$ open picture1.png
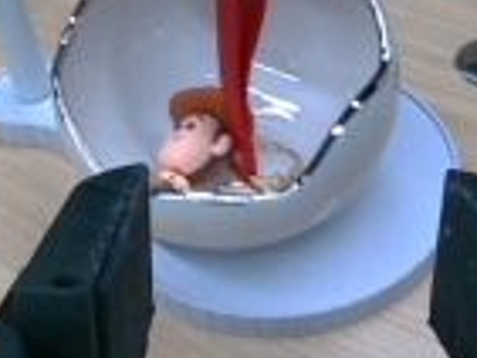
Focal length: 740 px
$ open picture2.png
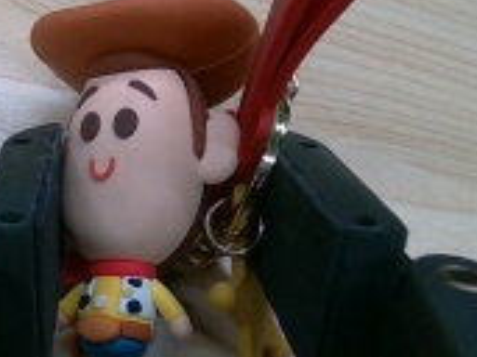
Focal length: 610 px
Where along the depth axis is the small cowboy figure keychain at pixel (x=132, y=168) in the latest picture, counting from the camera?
The small cowboy figure keychain at pixel (x=132, y=168) in the latest picture sits about 3.3 inches away.
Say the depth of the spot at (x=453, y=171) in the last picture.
Around 5.9 inches.
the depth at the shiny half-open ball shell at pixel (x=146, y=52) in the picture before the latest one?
Around 13.2 inches.
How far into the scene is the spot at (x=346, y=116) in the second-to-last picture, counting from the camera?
I'd estimate 10.1 inches.
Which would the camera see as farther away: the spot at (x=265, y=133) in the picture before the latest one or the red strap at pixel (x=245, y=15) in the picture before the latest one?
The spot at (x=265, y=133) in the picture before the latest one is more distant.
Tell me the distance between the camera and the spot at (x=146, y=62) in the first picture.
Roughly 13.3 inches.
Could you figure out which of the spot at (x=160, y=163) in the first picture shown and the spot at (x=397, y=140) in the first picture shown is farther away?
The spot at (x=397, y=140) in the first picture shown is deeper.
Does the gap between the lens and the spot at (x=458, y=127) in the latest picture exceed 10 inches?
no
